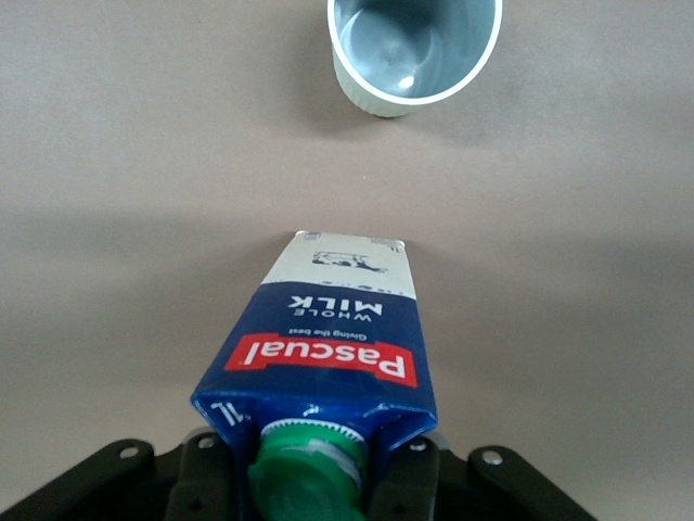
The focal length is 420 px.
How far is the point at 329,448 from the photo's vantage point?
10.6 centimetres

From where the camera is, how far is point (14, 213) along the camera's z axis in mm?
302

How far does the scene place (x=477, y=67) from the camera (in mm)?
204

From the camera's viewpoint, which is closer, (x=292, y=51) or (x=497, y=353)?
(x=292, y=51)

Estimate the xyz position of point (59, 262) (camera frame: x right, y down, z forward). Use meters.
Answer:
(-0.218, -0.002, 0.312)

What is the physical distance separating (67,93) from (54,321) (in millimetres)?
169

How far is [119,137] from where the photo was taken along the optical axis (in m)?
0.292

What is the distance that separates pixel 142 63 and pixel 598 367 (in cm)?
41.8

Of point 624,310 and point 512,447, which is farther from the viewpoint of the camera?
point 512,447

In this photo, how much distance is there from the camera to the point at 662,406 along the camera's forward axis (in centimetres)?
36.1

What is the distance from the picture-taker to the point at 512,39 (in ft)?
0.937

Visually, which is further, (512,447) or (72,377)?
(512,447)

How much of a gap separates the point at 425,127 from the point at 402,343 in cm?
20.6

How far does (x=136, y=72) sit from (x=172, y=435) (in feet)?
0.928

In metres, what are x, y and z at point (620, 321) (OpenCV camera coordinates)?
(0.220, 0.046, 0.339)

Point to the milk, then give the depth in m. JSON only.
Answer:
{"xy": [325, 347], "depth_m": 0.127}

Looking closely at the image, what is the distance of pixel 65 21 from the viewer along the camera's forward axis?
0.274 metres

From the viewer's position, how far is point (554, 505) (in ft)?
0.299
